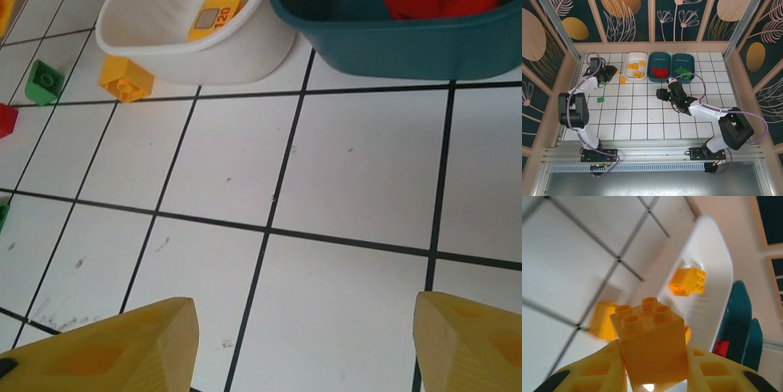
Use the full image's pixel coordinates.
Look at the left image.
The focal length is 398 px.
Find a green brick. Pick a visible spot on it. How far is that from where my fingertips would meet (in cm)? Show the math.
Where the fingertips would meet: at (303, 316), depth ≈ 9.3 cm
Green brick: at (45, 81), depth ≈ 42.6 cm
Forward = object depth - fingertip depth = 42.6 - 9.3 = 33.3 cm
Right of the fingertips ≈ -27.2 cm
Down from the fingertips ≈ -13.1 cm
Distance = sqrt(forward^2 + right^2 + down^2) = sqrt(33.3^2 + (-27.2)^2 + (-13.1)^2) = 44.9 cm
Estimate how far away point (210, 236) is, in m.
0.267
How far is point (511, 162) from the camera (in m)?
0.203
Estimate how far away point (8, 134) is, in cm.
44.0
